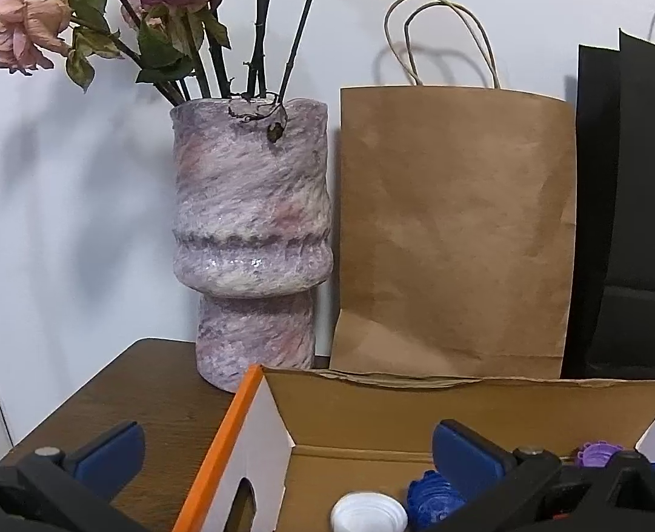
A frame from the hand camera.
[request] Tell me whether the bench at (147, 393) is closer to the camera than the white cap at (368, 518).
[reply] No
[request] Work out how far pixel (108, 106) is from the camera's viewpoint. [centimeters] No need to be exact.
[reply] 44 cm
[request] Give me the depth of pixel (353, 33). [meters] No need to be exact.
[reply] 0.39 m
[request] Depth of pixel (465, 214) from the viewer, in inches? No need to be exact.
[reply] 14 in
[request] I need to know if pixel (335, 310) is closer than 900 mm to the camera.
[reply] Yes
